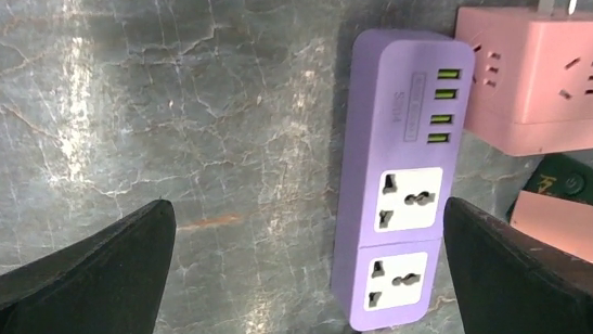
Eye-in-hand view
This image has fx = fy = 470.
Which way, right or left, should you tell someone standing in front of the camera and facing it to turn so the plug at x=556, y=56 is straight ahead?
Left.
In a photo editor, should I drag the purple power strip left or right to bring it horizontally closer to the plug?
Right.
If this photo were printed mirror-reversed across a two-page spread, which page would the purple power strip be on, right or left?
Left.
